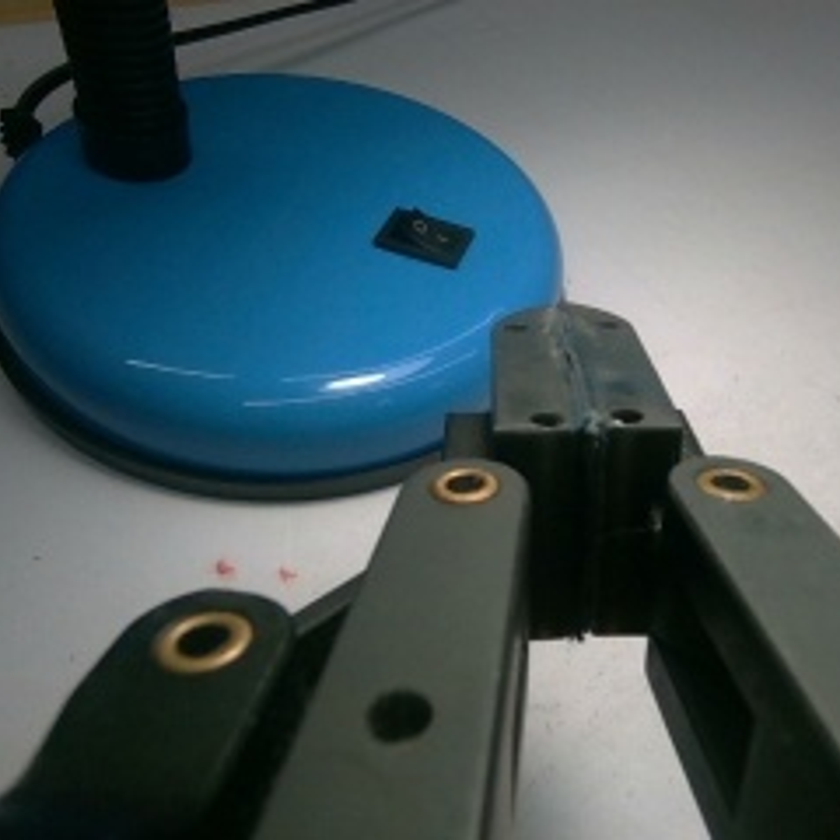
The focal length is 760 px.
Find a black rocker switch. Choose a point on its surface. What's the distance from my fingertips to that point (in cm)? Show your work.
Where the fingertips would meet: at (548, 387), depth ~ 10.8 cm
Black rocker switch: at (428, 236), depth ~ 18.7 cm
Forward = object depth - fingertip depth = 18.7 - 10.8 = 7.9 cm
Right of the fingertips ~ -2.6 cm
Down from the fingertips ~ -4.1 cm
Total distance = sqrt(forward**2 + right**2 + down**2) = sqrt(7.9**2 + (-2.6)**2 + (-4.1)**2) = 9.3 cm
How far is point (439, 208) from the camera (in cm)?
19.7
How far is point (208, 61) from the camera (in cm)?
26.9
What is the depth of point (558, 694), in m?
0.146
